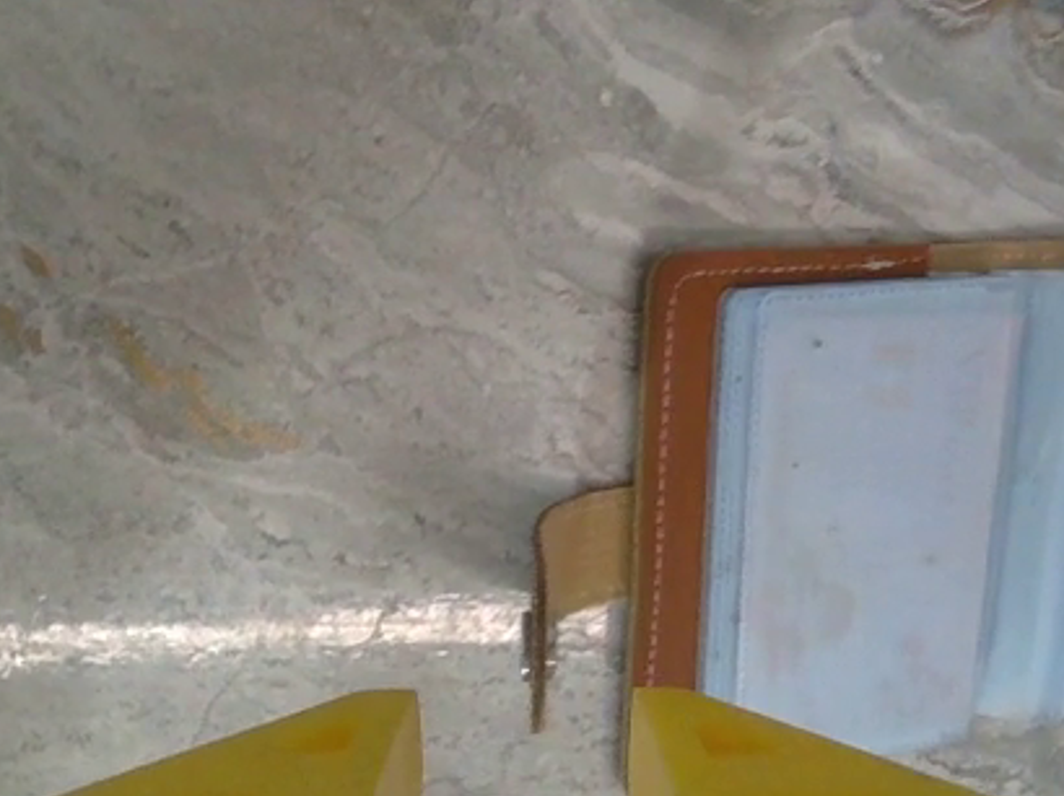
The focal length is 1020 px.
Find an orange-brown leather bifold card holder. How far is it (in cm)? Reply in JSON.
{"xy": [956, 483], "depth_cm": 19.3}
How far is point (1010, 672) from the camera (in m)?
0.207
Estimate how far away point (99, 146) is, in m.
0.139
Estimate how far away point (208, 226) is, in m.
0.147
